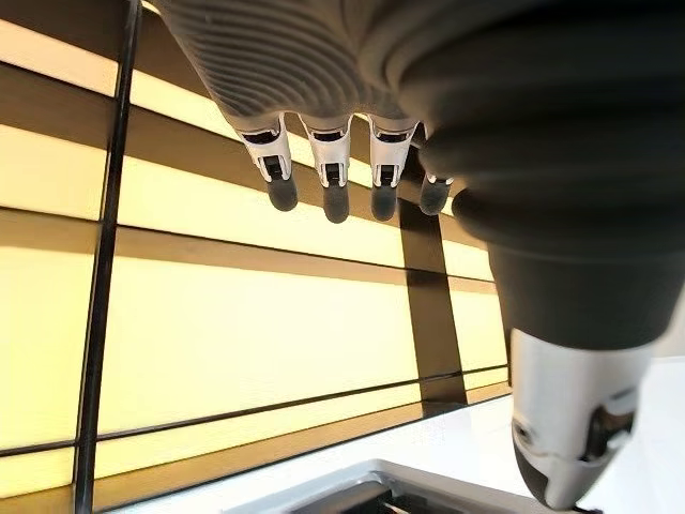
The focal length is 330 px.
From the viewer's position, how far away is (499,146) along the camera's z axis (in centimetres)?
6.1

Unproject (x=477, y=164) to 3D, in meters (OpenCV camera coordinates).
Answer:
(0.025, -0.022, 0.066)

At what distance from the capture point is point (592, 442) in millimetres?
96

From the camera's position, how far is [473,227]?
7.7 cm

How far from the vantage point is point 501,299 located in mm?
88

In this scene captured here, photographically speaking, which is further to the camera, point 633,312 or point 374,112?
point 374,112

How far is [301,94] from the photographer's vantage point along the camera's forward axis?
0.086 meters

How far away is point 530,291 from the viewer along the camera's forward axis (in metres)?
0.078

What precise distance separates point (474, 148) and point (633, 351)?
0.197 ft

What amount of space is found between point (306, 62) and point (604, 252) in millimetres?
73

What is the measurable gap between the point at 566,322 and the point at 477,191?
0.122ft

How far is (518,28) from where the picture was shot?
0.164 feet

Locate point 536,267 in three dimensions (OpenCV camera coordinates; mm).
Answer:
(41, -2, 74)

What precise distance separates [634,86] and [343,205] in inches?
5.52

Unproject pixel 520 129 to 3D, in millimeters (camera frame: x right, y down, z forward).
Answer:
(29, -25, 58)

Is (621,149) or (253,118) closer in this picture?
(621,149)

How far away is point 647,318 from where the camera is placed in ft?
0.234

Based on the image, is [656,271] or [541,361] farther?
[541,361]

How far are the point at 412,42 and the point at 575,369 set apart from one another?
8.3 centimetres

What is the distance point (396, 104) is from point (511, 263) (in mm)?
47

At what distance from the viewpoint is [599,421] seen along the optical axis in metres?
0.091
